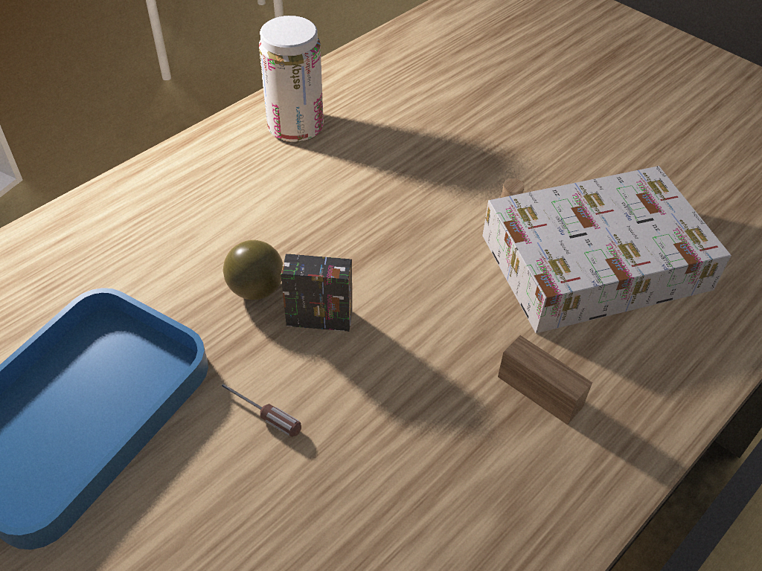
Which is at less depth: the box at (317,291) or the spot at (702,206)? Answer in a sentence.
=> Between the box at (317,291) and the spot at (702,206), the one that comes first in depth is the box at (317,291).
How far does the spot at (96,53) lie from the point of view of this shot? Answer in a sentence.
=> The depth of the spot at (96,53) is 269.4 cm.
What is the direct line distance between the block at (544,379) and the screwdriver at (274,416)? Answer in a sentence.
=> A string stretched from the block at (544,379) to the screwdriver at (274,416) would measure 26.8 cm.
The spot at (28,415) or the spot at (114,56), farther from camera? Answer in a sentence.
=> As for the spot at (28,415) and the spot at (114,56), the farther away is the spot at (114,56).
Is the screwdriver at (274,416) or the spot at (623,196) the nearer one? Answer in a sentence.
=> In the comparison between the screwdriver at (274,416) and the spot at (623,196), the closer to the camera is the screwdriver at (274,416).
